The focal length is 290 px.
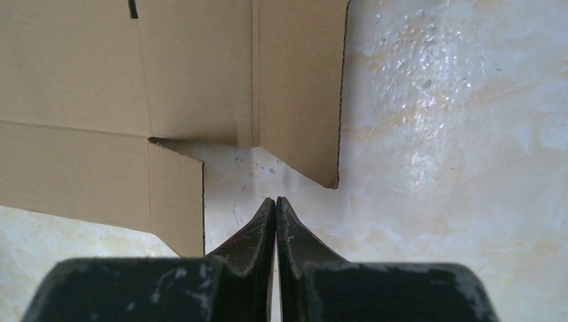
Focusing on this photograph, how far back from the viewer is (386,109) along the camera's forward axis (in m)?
0.14

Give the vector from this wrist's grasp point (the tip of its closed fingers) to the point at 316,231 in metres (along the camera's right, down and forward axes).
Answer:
(0.023, 0.020, 0.024)

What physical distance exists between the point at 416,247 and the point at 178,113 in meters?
0.15

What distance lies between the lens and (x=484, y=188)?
0.14m

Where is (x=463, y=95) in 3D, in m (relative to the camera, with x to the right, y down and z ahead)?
(0.079, -0.030, 0.126)

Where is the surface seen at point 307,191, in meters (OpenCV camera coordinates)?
(0.013, 0.016, 0.164)

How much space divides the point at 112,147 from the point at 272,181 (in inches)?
3.91

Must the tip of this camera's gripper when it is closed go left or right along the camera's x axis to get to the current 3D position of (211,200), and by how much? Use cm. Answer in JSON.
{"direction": "left", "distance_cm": 4.1}

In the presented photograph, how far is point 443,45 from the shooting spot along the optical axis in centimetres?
12.1

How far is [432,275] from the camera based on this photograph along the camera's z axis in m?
0.03

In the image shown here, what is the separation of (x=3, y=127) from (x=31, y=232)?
10.6cm

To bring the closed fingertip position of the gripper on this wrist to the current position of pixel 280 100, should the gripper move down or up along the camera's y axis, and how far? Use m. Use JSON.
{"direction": "up", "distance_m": 0.050}

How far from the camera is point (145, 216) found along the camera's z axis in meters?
0.18

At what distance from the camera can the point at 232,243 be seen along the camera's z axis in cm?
8.7

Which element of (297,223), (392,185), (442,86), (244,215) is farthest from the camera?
(244,215)

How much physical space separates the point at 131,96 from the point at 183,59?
0.131 ft

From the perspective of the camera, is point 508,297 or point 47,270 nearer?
point 508,297

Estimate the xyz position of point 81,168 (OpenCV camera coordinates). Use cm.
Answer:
(-13.0, 0.3, 18.3)

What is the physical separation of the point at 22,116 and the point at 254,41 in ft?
0.52

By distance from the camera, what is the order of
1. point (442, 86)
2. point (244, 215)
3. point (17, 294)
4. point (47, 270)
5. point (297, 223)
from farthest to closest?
1. point (17, 294)
2. point (47, 270)
3. point (244, 215)
4. point (442, 86)
5. point (297, 223)

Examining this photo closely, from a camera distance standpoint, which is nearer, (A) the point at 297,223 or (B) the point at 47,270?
(A) the point at 297,223

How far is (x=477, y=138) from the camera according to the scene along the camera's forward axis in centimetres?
13.1

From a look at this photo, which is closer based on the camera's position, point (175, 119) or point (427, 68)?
point (427, 68)

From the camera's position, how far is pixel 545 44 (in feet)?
0.37

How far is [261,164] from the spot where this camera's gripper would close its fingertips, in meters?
0.03

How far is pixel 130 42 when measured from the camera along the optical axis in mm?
148

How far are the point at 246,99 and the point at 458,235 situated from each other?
0.432ft
